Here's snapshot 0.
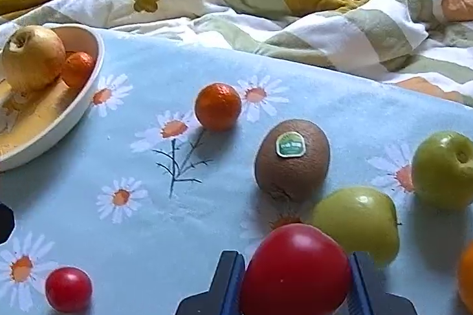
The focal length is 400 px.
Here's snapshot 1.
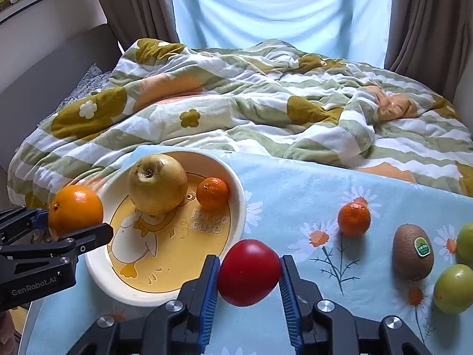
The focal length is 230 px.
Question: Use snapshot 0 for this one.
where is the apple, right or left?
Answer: Right.

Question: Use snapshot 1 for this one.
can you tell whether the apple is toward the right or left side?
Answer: Left.

